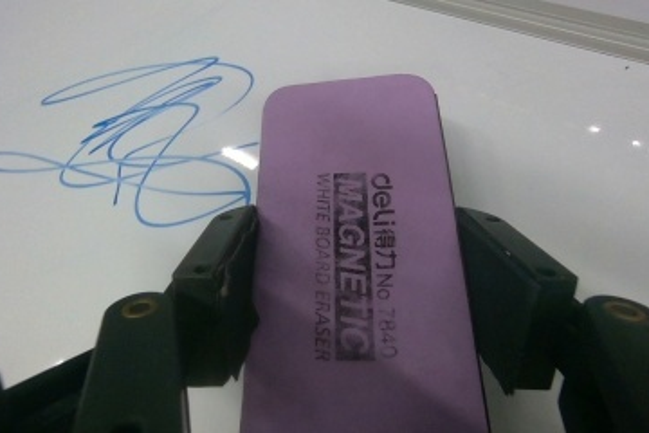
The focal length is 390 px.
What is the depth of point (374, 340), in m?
0.076
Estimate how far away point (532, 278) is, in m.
0.065
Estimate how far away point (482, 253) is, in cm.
7.6
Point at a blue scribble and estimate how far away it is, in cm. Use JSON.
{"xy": [195, 89], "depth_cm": 16.1}
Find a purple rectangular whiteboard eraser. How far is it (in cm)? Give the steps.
Position in the image: (361, 359)
Opposite edges: (258, 254), (458, 254)
Size in the image = 458 - 258 = 200 px
Real size: about 4.2 cm
Depth = focal length * real size / size in the image = 390 * 4.2 / 200 = 8.2 cm
